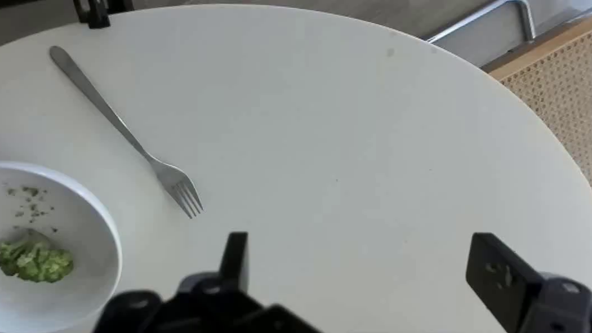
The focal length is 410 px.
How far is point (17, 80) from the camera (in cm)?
35.6
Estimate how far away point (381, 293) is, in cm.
54.2
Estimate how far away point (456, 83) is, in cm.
42.7
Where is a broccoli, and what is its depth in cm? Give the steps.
Pixel: (29, 259)
Edges: (28, 280), (40, 233)
Apparent size = √((40 - 28)² + (280 - 233)²) = 49 px
Actual size ≈ 4.8 cm
Distance from the camera = focal length · actual size / apparent size = 410 · 4.8 / 49 = 40.2 cm
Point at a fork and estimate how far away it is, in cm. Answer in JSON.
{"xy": [177, 184], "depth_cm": 41.7}
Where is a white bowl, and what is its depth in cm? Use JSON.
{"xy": [9, 305], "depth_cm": 41.9}
